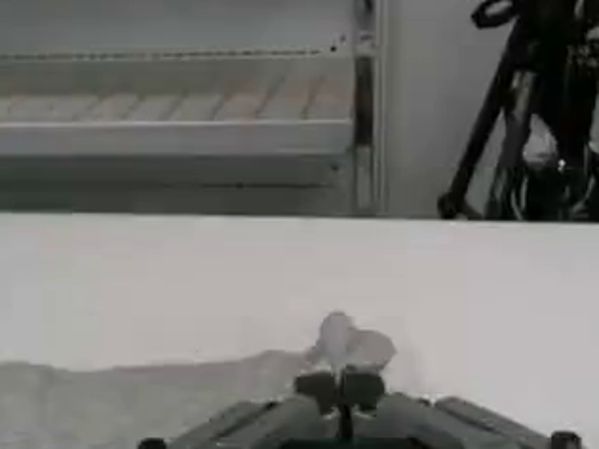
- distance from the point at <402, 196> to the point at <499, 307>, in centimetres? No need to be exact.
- It's about 92 centimetres.
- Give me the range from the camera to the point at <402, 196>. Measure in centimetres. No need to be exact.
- I'd estimate 118 centimetres.
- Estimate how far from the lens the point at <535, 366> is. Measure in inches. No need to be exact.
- The point at <535, 366> sits about 9 inches away.
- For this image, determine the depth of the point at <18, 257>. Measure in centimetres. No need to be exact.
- Its depth is about 33 centimetres.
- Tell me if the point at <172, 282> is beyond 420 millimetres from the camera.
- no
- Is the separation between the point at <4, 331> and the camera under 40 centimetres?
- yes
